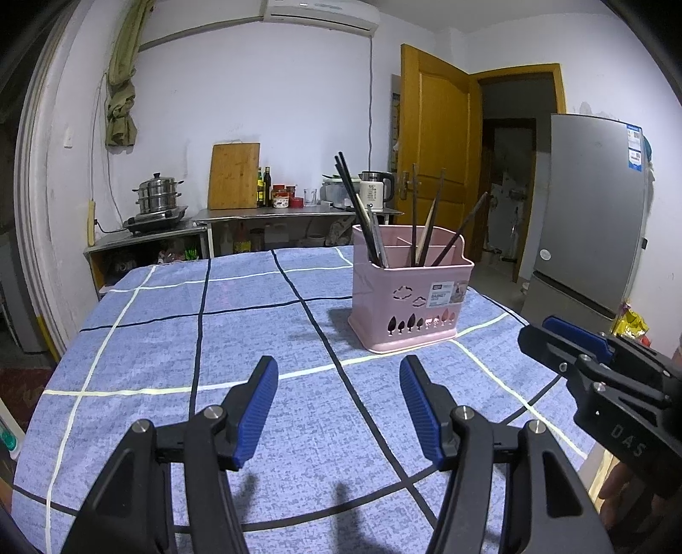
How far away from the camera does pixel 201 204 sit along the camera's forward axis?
1466 mm

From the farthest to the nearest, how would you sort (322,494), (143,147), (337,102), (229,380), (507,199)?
(507,199), (337,102), (143,147), (229,380), (322,494)

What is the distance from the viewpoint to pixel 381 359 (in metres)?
0.301

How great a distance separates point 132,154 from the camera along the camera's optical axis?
44.24 inches

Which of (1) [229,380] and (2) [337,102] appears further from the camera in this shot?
(2) [337,102]

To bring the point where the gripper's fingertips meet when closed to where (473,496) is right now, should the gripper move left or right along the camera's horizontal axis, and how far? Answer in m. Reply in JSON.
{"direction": "right", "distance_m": 0.031}

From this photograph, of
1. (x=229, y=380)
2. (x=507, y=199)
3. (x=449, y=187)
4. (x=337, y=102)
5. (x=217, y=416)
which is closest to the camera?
(x=217, y=416)

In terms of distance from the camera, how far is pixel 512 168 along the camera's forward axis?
2686 millimetres

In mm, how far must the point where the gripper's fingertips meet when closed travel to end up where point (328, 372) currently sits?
158

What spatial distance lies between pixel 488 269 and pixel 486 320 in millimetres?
3149

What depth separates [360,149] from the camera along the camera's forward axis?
1.699m

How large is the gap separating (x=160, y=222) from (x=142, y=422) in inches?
52.48

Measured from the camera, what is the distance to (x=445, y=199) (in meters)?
1.720

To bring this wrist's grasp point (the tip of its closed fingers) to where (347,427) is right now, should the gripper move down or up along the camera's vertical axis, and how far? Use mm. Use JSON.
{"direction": "down", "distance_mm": 85}

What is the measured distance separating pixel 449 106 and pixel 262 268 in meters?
1.814

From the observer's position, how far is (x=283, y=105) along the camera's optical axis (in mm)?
1388

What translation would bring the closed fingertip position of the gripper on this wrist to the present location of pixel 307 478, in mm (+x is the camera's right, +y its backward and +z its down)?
(-22, -34, 107)

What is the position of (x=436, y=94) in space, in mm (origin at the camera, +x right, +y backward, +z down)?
(689, -1333, -1373)

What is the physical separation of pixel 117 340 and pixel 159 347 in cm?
8.6

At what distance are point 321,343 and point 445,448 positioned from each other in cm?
27.3

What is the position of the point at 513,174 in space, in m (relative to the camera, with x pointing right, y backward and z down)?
(2.446, -2.762, -1.649)

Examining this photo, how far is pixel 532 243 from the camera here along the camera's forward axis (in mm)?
2340

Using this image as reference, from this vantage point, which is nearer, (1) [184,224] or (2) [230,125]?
(1) [184,224]

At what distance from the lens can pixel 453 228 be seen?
73.28 inches

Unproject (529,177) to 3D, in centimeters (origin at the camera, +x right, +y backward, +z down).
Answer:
(251.1, -250.4, -150.3)

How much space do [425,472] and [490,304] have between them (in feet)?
1.188

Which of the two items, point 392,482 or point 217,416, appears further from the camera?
point 392,482
